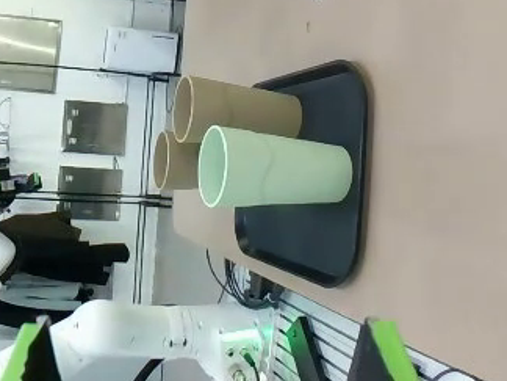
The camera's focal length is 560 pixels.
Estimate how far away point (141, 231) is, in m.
4.703
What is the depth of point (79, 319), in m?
0.999
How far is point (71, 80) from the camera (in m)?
4.515
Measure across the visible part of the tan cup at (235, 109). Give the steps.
Physical size: about 17.0 cm
Opposite edges: (174, 109), (301, 109)
Apparent size = 301 - 174 = 127 px
